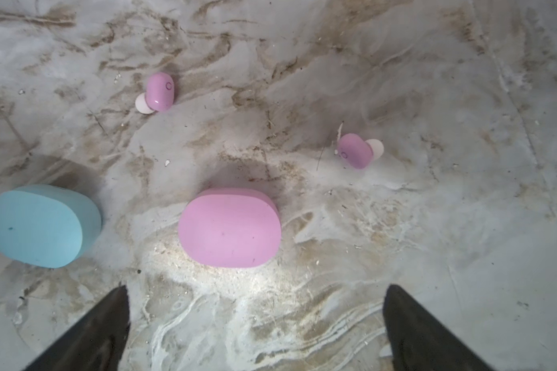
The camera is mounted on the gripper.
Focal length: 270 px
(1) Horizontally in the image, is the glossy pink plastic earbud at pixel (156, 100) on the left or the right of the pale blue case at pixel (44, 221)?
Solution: right
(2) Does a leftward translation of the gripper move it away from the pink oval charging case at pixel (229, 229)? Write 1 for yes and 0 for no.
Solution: 0
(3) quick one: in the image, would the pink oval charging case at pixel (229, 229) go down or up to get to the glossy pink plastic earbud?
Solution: up
